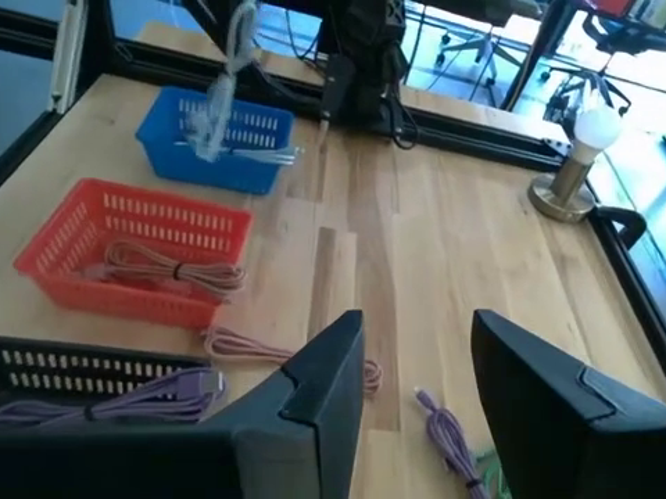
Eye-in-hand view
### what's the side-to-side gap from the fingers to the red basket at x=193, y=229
Centering the tool tip on the red basket at x=193, y=229 calls for a sideways translation of 19.5 cm left.

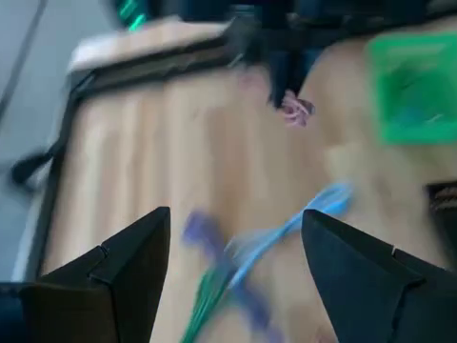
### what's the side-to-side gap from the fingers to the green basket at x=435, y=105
Centering the tool tip on the green basket at x=435, y=105 calls for a sideways translation of 29.5 cm right.

